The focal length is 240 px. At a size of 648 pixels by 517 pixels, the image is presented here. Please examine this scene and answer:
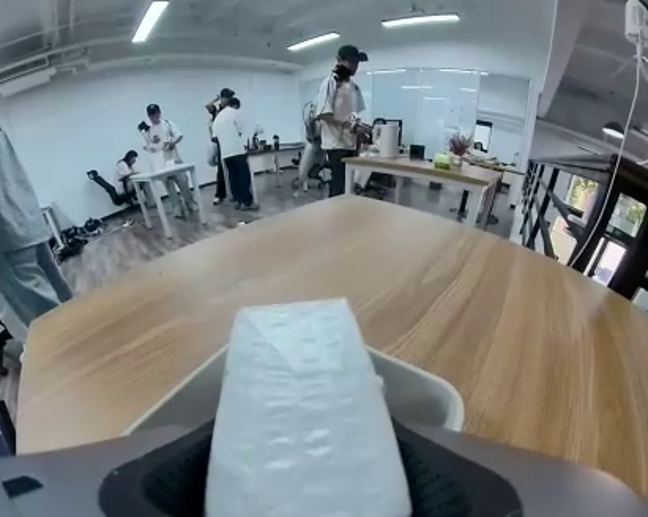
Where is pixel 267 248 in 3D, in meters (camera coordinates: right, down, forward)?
(-0.094, -0.019, 0.393)

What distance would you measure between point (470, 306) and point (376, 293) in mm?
117

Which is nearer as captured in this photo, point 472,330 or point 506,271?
point 472,330

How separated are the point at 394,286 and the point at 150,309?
311 mm

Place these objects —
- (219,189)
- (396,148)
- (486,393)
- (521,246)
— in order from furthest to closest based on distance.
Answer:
(219,189)
(396,148)
(521,246)
(486,393)

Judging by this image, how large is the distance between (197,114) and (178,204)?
2525 millimetres

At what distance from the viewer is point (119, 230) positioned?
3.02m

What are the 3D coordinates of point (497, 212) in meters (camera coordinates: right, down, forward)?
(2.853, -0.865, 3.581)

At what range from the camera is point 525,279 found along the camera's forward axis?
327mm

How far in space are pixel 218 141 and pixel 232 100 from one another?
1.966ft

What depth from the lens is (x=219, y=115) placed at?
280.7cm

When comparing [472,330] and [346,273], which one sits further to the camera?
[346,273]

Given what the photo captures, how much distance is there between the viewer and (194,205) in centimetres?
345.3

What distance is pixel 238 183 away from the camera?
10.398 ft

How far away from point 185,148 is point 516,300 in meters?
5.71

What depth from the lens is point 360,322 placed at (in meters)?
0.24

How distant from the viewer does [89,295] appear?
278mm

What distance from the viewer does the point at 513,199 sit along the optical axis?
12.787ft

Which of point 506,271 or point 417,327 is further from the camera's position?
point 506,271

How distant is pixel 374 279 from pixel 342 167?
200.3 centimetres

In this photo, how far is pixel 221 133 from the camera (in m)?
2.85

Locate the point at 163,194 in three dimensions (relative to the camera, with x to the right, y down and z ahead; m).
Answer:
(-3.175, -1.404, 4.262)

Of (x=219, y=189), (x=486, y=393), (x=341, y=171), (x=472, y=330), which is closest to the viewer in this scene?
(x=486, y=393)
